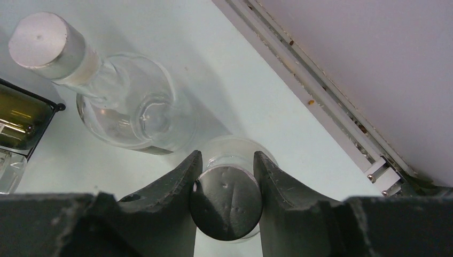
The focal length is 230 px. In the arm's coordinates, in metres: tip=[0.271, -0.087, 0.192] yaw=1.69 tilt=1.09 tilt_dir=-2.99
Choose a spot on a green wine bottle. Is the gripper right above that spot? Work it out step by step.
Green wine bottle: at (25, 112)
Spot straight below the gripper: (236, 167)
Offset right in the image ≈ -0.271 m
Offset up in the image ≈ 0.069 m
Image right, in the arm's axes = (cos(yaw), sin(yaw)) = (cos(1.69), sin(1.69)) = (-0.119, 0.993)
Image up, in the arm's axes = (-sin(yaw), cos(yaw)) = (-0.993, -0.119)
Move = offset right * image right + offset up * image up = -0.271 * (-0.119, 0.993) + 0.069 * (-0.993, -0.119) = (-0.036, -0.277) m
Target = tip + move = (0.271, -0.087) + (-0.036, -0.277) = (0.235, -0.364) m
Distance to move = sqrt((-0.036)^2 + (-0.277)^2) = 0.279 m
Lined up (within 0.02 m)? 0.279 >= 0.02, so no
